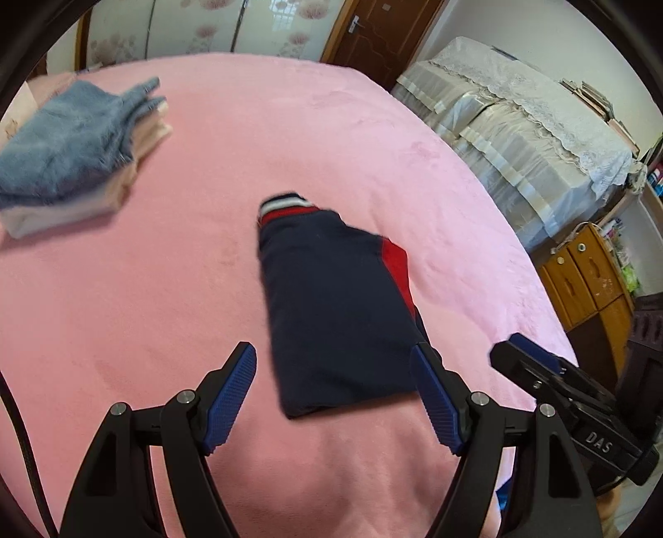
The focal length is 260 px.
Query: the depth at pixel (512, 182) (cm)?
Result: ~90.2 cm
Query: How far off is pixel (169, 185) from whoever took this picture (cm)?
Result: ~28.5 cm
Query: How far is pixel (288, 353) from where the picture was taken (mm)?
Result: ~214 mm
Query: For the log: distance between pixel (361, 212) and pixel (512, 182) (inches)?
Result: ~40.2 in
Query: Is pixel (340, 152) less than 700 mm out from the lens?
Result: yes
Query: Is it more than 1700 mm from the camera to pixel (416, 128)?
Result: no
